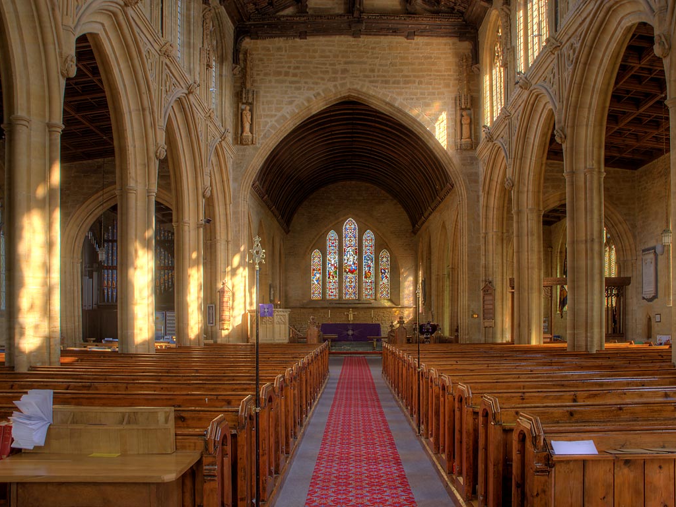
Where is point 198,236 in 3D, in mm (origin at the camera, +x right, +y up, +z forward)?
(-3171, 383, 15095)

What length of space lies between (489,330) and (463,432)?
1329cm

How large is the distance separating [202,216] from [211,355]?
567 cm

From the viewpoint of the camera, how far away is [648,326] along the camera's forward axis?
1887 cm

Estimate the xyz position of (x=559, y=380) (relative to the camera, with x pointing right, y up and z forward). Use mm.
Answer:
(2021, -1160, 6031)

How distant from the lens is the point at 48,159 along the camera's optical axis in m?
7.95

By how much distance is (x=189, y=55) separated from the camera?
575 inches

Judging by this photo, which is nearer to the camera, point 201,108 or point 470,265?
point 201,108

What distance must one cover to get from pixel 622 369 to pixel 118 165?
8.39m

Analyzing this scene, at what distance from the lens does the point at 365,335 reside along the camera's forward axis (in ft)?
94.4

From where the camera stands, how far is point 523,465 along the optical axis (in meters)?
3.56

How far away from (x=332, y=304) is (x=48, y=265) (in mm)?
24885

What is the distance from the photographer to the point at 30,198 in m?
7.63

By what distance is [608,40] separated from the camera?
402 inches

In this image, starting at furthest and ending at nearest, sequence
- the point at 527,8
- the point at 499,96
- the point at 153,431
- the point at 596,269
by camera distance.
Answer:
the point at 499,96, the point at 527,8, the point at 596,269, the point at 153,431

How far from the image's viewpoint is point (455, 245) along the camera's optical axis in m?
22.9

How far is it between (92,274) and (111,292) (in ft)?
3.47

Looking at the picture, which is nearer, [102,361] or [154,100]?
[102,361]

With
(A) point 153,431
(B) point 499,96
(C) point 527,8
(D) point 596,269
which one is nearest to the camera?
(A) point 153,431

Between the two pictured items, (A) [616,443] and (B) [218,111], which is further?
(B) [218,111]

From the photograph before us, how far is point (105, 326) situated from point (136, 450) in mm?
22559

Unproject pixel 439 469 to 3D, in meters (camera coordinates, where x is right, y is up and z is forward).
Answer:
(0.92, -1.95, 5.98)

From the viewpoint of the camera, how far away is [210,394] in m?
5.12
